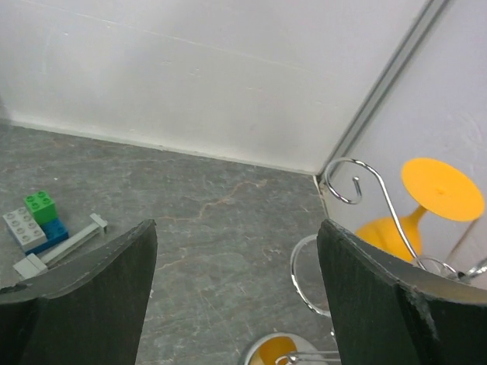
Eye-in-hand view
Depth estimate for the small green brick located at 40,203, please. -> Depth: 49.8 cm.
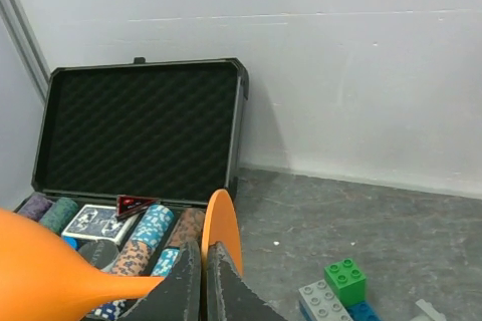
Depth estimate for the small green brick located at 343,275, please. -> Depth: 45.0 cm.
